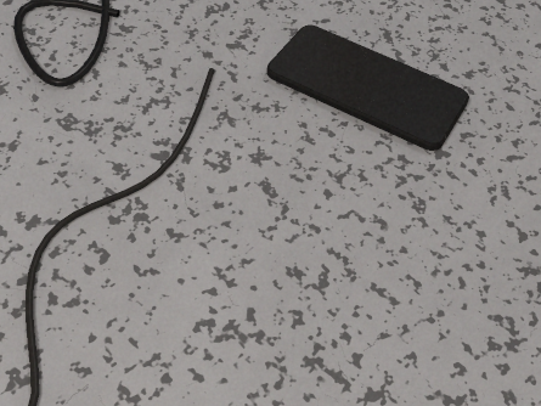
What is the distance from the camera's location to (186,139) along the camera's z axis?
22.75 inches

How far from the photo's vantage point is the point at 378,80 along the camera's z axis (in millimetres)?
626

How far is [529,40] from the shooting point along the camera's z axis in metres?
0.685

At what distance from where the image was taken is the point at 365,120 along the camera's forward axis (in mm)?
604

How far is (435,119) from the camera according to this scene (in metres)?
0.602

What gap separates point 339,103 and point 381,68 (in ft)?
0.187

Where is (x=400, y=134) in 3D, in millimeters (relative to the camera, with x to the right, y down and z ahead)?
(101, -53, 594)

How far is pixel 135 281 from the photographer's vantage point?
0.504 metres

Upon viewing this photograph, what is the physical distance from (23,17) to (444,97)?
1.171 ft

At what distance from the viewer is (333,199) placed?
55.6cm

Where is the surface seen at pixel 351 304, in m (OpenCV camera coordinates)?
(0.053, 0.066, 0.504)

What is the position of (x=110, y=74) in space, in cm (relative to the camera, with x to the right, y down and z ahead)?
(-12.8, -10.3, 62.0)

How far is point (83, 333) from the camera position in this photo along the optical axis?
1.571 ft

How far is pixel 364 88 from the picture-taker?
0.619m
